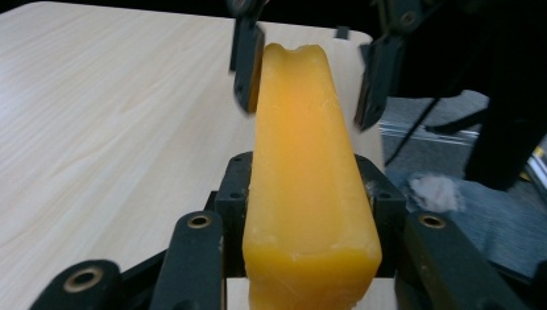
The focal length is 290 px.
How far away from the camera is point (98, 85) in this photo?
32.3 cm

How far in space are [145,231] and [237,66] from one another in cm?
13.4

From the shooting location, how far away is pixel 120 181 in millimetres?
224

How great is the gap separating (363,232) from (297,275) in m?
0.018

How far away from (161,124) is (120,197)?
88 millimetres

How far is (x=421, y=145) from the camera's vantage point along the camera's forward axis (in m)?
1.047

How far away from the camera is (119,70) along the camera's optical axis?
1.146 ft

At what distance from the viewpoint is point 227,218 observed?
7.7cm

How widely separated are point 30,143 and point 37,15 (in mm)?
347

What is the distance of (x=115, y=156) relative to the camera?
244mm

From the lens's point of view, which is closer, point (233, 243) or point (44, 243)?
point (233, 243)

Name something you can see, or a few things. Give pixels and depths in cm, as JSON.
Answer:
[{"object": "bar", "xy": [309, 187], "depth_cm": 7.4}]

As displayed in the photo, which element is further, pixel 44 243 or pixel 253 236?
pixel 44 243

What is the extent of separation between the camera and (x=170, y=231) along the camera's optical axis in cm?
19.5

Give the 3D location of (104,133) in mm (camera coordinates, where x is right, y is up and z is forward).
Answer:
(-156, 20, 263)

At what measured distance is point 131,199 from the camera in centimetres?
21.2

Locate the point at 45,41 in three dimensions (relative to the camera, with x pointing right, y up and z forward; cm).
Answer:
(-31.8, 15.8, 39.6)

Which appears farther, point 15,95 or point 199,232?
point 15,95
